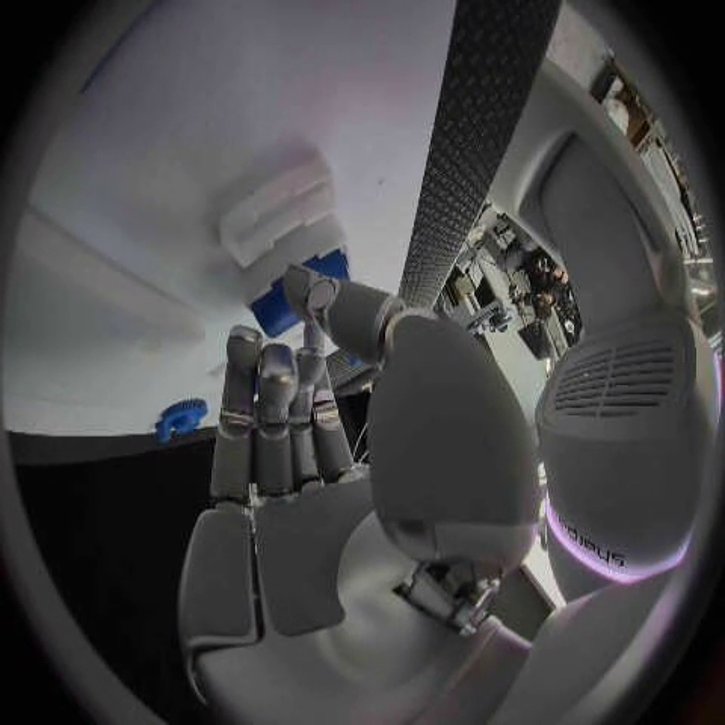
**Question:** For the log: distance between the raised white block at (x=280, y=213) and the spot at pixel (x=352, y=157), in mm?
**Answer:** It comes to 42 millimetres.

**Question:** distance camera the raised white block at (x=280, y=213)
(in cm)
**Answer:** Around 8.5 centimetres.

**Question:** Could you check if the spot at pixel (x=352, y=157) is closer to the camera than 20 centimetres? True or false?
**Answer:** true

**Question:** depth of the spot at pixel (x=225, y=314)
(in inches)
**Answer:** Somewhere near 5.1 inches.

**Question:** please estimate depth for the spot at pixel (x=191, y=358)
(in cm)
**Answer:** Somewhere near 14.1 centimetres.

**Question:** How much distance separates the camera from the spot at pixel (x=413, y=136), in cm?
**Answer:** 8.2 centimetres.

